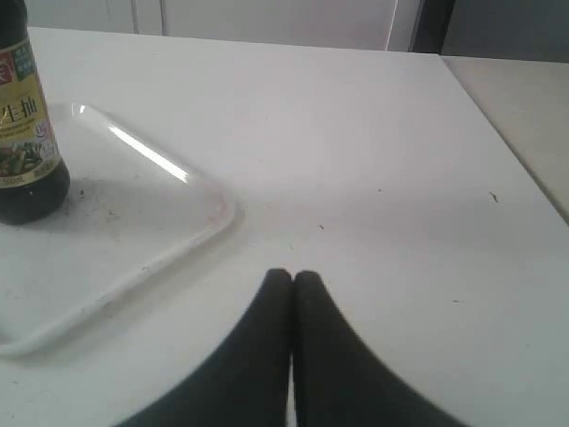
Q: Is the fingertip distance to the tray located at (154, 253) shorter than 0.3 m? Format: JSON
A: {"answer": true}
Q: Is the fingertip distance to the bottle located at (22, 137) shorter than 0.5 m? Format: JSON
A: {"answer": true}
